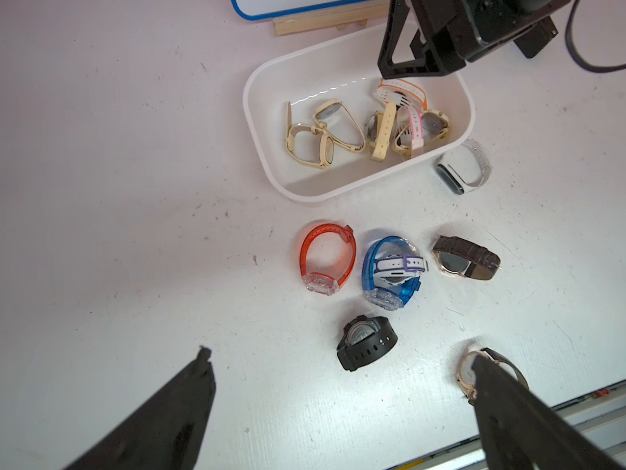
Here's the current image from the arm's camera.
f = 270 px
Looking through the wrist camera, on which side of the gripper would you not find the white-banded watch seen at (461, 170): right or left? left
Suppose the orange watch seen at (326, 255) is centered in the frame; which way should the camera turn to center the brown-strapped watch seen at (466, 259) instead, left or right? right
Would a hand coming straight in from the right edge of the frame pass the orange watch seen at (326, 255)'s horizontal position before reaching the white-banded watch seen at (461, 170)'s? no
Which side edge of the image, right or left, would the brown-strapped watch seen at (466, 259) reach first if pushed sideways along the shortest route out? right
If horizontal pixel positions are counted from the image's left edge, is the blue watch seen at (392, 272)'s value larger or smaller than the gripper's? larger
